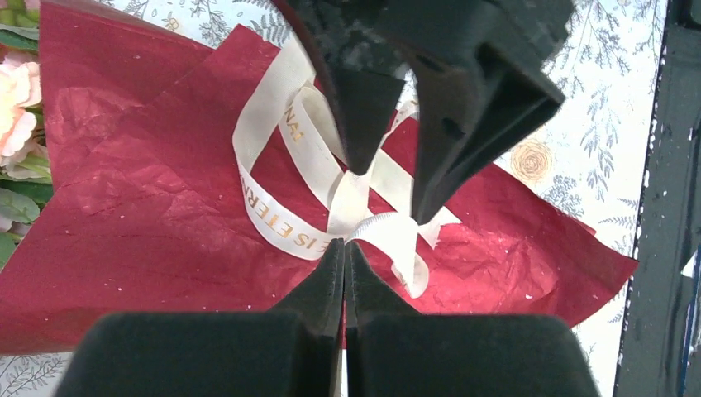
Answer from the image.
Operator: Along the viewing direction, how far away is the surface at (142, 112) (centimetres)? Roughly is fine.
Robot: Around 21 cm
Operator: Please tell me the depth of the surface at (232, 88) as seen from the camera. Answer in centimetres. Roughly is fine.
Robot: Around 25 cm
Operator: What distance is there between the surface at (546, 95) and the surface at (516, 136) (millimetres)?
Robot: Around 23 mm
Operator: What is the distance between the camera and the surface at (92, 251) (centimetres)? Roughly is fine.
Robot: Around 19 cm
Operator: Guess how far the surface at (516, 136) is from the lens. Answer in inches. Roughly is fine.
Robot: Around 6 in
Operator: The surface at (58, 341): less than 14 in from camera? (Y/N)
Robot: Y
